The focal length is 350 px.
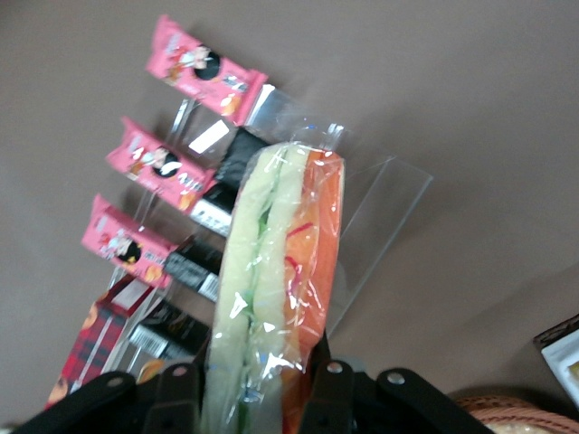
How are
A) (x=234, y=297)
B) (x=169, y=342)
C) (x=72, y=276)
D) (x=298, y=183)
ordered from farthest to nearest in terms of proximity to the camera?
(x=72, y=276) → (x=169, y=342) → (x=298, y=183) → (x=234, y=297)

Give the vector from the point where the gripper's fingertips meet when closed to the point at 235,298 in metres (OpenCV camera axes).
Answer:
(-0.012, -0.022, -0.021)

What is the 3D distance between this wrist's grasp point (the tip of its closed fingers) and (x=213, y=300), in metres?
0.166

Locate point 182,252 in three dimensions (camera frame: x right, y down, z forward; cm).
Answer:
(-9.7, 3.1, 30.5)

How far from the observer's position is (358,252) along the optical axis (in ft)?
1.446

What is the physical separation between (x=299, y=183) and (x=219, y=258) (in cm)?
19.1

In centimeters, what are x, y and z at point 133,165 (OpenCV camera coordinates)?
(-16.8, -5.4, 36.4)

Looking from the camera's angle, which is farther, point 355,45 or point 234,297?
point 355,45

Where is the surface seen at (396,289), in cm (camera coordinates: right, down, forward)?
(13.3, 9.3, 44.9)

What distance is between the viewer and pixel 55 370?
0.531m

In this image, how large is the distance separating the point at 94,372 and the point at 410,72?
48.2cm

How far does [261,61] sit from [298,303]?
0.335 metres

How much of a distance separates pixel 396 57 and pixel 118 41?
0.319 m

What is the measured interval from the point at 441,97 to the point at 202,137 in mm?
279

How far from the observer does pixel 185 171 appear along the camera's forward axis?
363 mm

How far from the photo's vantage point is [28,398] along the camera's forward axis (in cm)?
54.9

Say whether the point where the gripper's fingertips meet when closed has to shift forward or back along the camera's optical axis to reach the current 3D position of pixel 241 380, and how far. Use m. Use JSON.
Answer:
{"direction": "back", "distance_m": 0.035}

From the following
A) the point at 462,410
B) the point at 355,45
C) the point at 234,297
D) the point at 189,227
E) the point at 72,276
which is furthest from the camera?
the point at 72,276

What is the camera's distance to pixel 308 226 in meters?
0.149

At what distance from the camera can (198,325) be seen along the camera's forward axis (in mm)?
362

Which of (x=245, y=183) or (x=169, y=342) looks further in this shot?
(x=169, y=342)

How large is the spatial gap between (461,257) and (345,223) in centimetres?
15.1

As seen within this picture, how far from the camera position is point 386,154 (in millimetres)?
407

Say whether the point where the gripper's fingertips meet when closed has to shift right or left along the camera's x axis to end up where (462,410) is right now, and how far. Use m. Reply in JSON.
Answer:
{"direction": "right", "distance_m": 0.053}

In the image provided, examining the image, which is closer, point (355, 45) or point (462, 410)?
point (462, 410)

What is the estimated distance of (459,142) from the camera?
0.397 metres

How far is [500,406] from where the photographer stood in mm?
432
